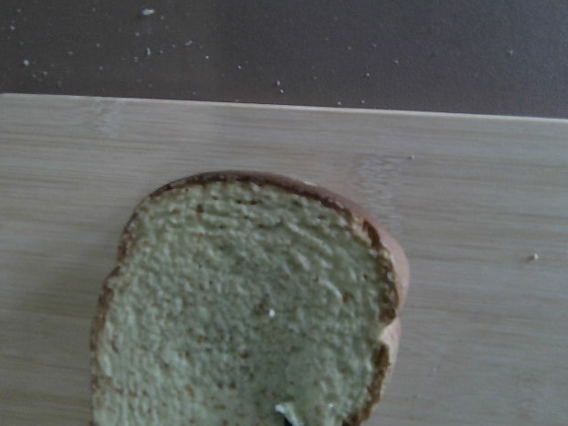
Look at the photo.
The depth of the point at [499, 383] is 0.154 metres.
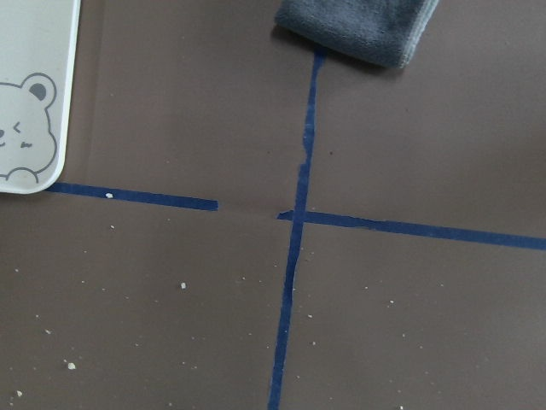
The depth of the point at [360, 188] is 0.338 metres.
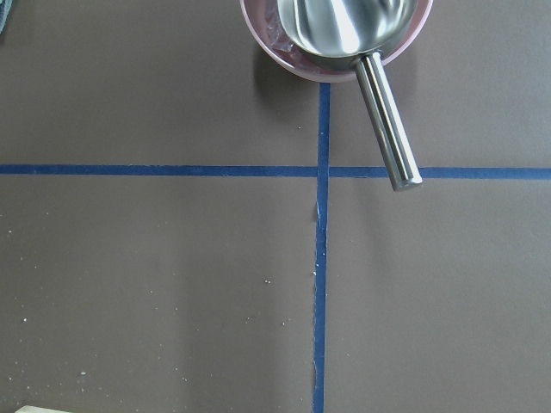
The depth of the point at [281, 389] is 0.371 metres.
